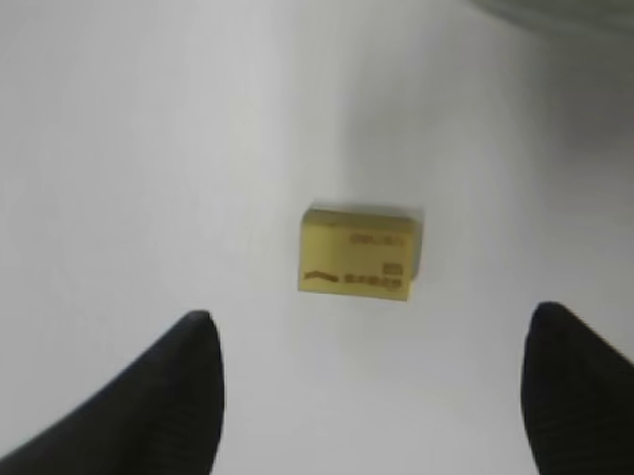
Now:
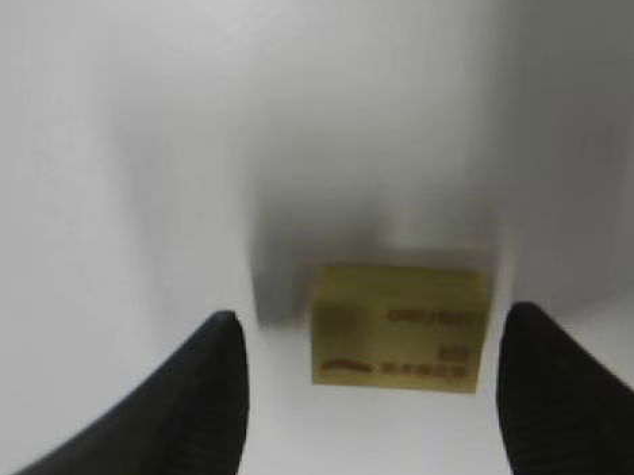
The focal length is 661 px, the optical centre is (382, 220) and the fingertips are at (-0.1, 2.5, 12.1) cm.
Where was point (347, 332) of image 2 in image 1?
[322, 251]
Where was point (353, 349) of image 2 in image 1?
[326, 264]
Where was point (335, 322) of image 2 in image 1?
[315, 243]
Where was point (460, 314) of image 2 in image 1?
[396, 238]
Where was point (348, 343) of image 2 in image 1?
[322, 259]
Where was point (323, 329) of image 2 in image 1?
[307, 248]
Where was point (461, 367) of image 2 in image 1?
[398, 279]
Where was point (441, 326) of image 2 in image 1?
[384, 247]
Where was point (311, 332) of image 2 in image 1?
[299, 250]
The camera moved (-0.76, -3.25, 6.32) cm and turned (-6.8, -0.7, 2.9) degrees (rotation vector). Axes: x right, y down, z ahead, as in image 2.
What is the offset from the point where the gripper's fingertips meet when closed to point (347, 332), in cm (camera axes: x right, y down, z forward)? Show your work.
In image 1: (322, 251)
Lens distortion: small
With the camera's turn undone = (322, 251) rotated by (6.8, 0.7, -2.9) degrees = (330, 175)
Parallax in y = 175 - 332 = -157 px
Pixels from centre = 175 - 220 = -45 px
Depth = (focal length * move down - pixels from centre * move ahead) / parallax = (661 * (-3.25) - (-45) * 6.32) / (-157) = (-2148.25 - (-284.4)) / (-157) = -1863.85 / (-157) = 11.9 cm
Right of the camera = (x - centre x) * depth / focal length = (347 - 382) * 11.9 / 661 = -0.6 cm
Down from the camera = (y - centre y) * depth / focal length = (332 - 220) * 11.9 / 661 = 2.0 cm
Offset = (right, down, depth) - fingertips = (-0.6, 2.0, 11.9) - (-0.1, 2.5, 12.1) = (-0.5, -0.5, -0.2) cm
Between the fingers? yes
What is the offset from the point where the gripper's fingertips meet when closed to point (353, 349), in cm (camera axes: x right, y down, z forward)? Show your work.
In image 1: (326, 264)
Lens distortion: small
With the camera's turn undone = (326, 264) rotated by (6.8, 0.7, -2.9) degrees = (334, 188)
Parallax in y = 188 - 349 = -161 px
Pixels from centre = 188 - 220 = -32 px
Depth = (focal length * move down - pixels from centre * move ahead) / parallax = (661 * (-3.25) - (-32) * 6.32) / (-161) = (-2148.25 - (-202.24)) / (-161) = -1946.01 / (-161) = 12.1 cm
Right of the camera = (x - centre x) * depth / focal length = (353 - 382) * 12.1 / 661 = -0.5 cm
Down from the camera = (y - centre y) * depth / focal length = (349 - 220) * 12.1 / 661 = 2.4 cm
Offset = (right, down, depth) - fingertips = (-0.5, 2.4, 12.1) - (-0.1, 2.5, 12.1) = (-0.4, -0.1, 0.0) cm
Between the fingers? yes
